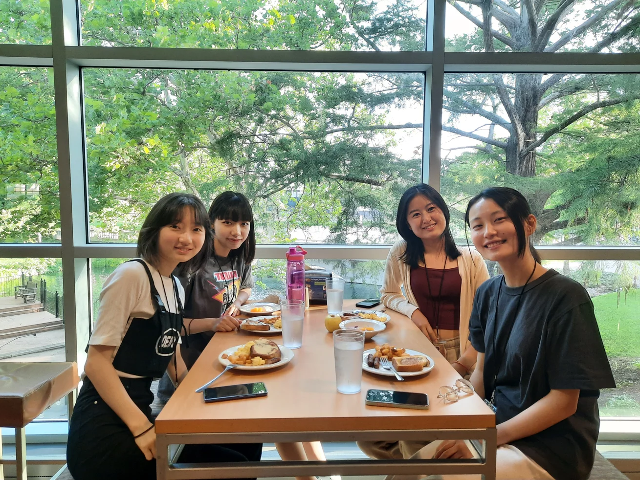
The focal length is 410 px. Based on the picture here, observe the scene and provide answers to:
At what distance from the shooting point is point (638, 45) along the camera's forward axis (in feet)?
7.44

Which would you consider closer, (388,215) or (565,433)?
(565,433)

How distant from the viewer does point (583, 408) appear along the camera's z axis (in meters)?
1.13

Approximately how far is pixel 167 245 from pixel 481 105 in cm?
188

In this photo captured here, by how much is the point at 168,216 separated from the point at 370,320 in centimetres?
80

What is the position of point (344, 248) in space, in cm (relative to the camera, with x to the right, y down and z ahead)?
(14, 5, 226)

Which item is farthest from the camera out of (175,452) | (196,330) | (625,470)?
(625,470)

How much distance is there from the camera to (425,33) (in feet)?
7.42

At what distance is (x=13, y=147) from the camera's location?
2247 millimetres

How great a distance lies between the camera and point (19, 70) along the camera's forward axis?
223 cm

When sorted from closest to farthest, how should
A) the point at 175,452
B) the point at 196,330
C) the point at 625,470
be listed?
the point at 175,452, the point at 196,330, the point at 625,470

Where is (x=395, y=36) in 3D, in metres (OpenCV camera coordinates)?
(0.41, -1.11, 2.26)

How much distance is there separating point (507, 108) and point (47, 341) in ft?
9.58

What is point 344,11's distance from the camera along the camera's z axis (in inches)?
88.4

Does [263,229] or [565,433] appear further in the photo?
[263,229]

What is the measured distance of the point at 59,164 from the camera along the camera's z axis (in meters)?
2.14

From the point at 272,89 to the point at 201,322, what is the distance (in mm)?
1345

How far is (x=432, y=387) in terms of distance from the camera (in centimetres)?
102

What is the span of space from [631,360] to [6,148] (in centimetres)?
372

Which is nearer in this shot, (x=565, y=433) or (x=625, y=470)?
(x=565, y=433)

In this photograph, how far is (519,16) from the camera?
228cm

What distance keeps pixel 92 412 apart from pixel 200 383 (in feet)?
1.27

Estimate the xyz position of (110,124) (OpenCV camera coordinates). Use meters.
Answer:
(-1.17, -0.64, 2.31)
